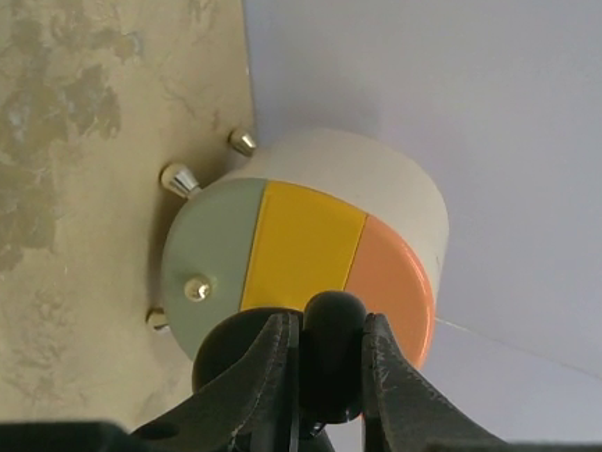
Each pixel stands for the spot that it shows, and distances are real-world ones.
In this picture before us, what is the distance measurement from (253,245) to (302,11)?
0.226 m

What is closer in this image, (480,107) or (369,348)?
(369,348)

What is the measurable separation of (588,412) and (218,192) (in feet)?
2.400

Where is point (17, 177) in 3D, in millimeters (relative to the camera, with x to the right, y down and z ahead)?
(-155, -27, 314)

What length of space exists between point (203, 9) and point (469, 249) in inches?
17.53

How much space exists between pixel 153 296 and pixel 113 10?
28.0cm

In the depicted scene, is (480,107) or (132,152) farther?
(480,107)

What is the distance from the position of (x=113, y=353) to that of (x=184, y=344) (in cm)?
6.0

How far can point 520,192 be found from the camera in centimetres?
57.4

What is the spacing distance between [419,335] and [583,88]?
10.00 inches

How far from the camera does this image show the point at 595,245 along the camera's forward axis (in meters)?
0.592

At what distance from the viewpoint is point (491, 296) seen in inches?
30.29

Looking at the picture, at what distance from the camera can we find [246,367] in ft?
0.330

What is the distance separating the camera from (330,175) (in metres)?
0.439

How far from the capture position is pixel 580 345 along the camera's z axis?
30.86 inches

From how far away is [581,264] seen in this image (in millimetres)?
630

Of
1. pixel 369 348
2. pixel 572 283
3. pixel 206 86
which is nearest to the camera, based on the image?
pixel 369 348

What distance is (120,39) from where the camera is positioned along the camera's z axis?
0.353 meters

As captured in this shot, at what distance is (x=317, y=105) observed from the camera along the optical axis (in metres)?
0.590

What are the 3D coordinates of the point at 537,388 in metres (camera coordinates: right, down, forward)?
(0.385, 0.266, 0.841)

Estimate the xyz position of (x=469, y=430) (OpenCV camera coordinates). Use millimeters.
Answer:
(23, 28, 71)

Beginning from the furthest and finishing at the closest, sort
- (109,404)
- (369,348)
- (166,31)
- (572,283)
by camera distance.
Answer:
(572,283) > (109,404) > (166,31) > (369,348)
